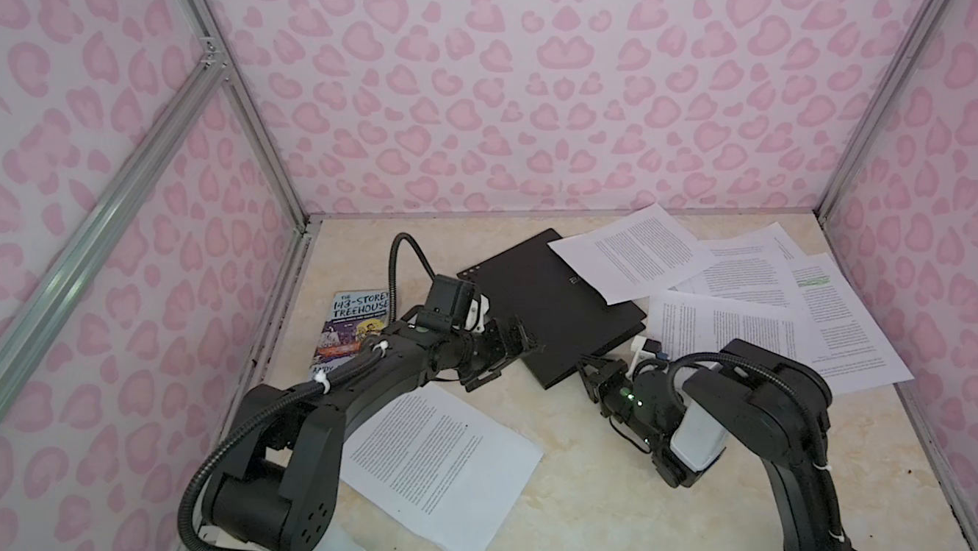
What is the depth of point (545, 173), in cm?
118.3
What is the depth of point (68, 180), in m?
0.673
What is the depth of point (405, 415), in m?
0.936
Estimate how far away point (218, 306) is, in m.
0.985
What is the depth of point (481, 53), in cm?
98.4
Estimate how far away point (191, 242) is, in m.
0.910
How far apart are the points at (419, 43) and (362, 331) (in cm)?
52.7
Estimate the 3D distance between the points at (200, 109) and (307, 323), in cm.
41.6
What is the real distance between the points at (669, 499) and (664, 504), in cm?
1.0
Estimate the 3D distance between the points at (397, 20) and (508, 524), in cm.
83.5
